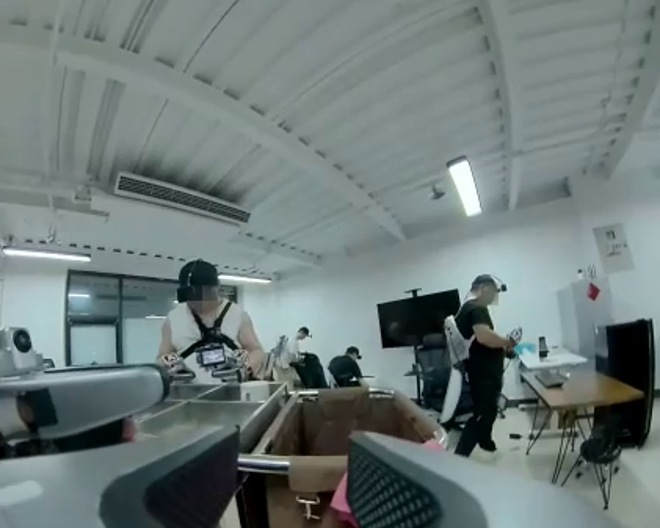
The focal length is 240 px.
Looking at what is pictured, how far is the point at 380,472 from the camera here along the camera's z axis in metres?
0.065

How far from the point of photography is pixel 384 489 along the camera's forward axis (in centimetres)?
6.0

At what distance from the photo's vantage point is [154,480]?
0.034m

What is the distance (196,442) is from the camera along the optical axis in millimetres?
56

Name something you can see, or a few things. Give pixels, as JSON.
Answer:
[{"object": "cloth", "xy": [342, 500]}, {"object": "rail", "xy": [267, 466]}]
